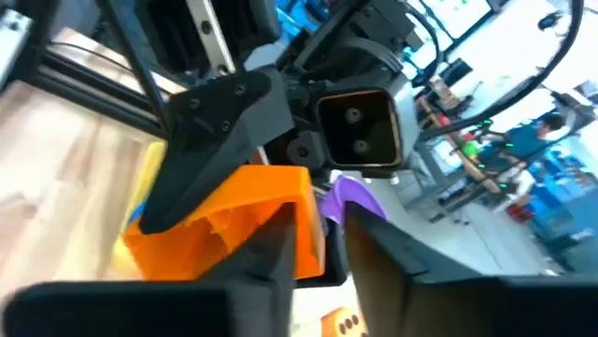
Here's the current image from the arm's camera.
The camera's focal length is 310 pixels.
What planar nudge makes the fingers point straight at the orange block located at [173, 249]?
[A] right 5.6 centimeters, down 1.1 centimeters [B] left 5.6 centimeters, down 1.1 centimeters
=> [B]
